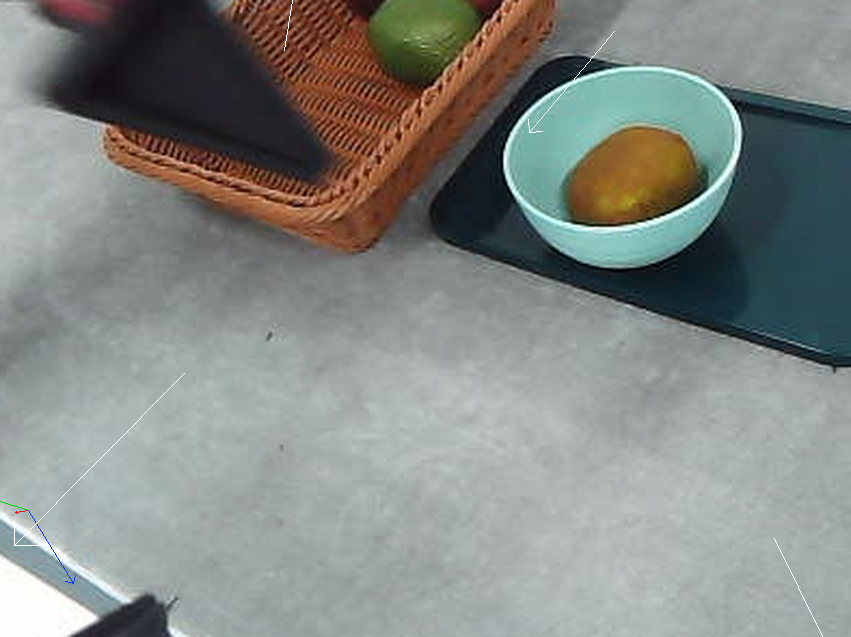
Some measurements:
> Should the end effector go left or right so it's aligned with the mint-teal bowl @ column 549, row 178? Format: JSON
{"answer": "right"}
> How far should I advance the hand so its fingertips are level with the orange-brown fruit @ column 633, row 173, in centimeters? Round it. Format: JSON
{"answer_cm": 39}
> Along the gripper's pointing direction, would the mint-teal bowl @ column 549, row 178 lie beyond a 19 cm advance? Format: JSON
{"answer": true}
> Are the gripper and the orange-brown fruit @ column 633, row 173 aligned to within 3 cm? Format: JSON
{"answer": false}
